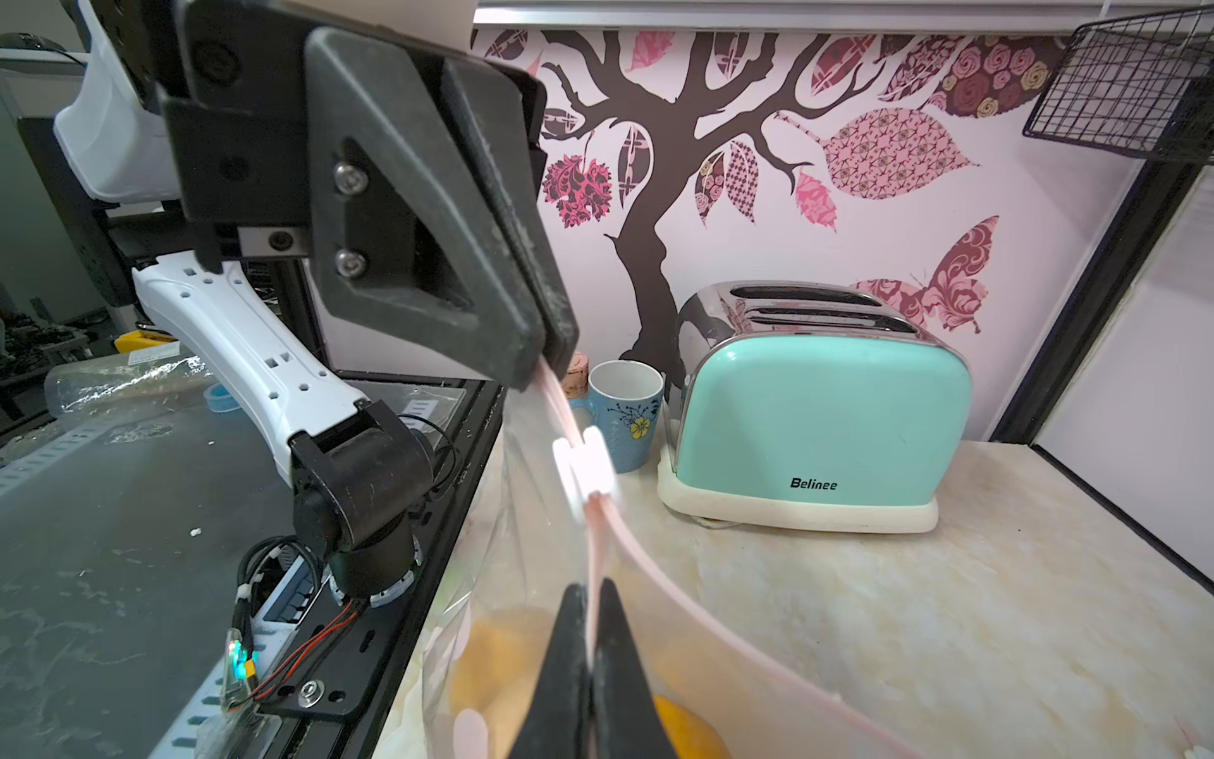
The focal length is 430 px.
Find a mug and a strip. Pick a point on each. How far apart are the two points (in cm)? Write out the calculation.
Mug: pixel (625, 414), depth ≈ 44.0 cm
Strip: pixel (590, 591), depth ≈ 8.6 cm
Offset in the image plane ≈ 3.5 cm
Depth offset = 44.0 − 8.6 = 35.4 cm
Distance = √(offset in the image plane² + depth offset²) = √(3.5² + 35.4²) = 35.6 cm
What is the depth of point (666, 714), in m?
0.239
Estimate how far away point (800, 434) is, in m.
0.385
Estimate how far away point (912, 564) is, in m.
0.403
